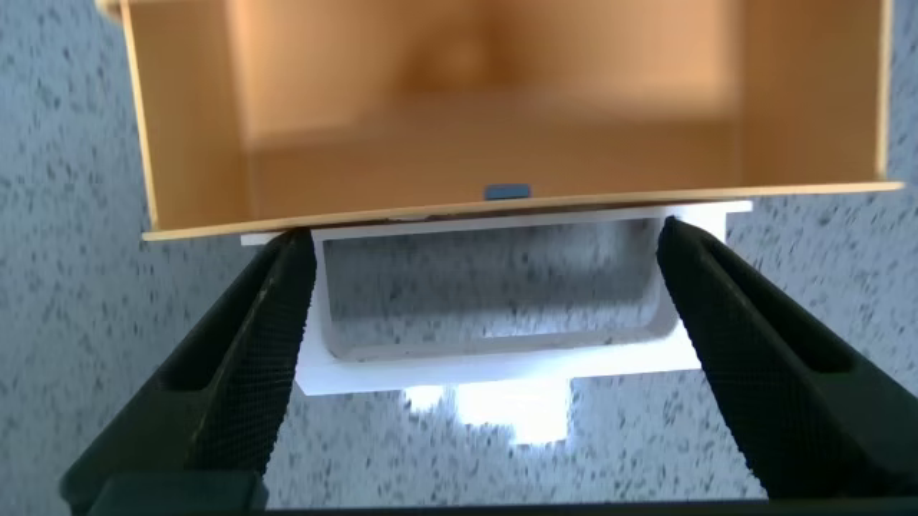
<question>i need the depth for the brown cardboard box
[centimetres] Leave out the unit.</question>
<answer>17.1</answer>
